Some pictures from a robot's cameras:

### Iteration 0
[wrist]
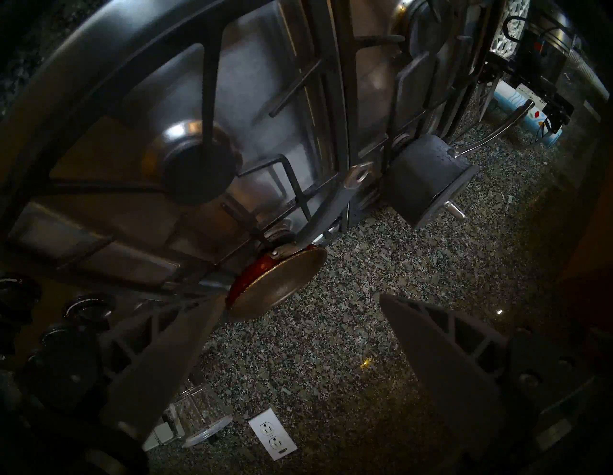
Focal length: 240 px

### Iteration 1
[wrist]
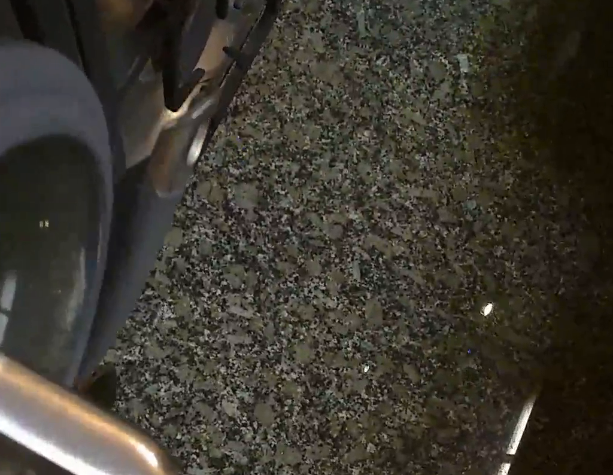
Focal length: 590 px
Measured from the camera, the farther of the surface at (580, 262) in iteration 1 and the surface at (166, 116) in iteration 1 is the surface at (580, 262) in iteration 1.
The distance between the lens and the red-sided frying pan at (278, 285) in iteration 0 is 45cm.
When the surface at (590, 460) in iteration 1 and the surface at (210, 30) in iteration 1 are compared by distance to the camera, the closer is the surface at (210, 30) in iteration 1.
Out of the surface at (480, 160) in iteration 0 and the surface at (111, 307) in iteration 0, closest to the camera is the surface at (111, 307) in iteration 0.
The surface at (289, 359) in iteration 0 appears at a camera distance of 53cm.
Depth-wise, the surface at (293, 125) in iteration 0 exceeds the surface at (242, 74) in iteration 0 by 7cm.
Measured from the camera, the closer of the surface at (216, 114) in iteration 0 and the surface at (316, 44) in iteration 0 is the surface at (316, 44) in iteration 0.
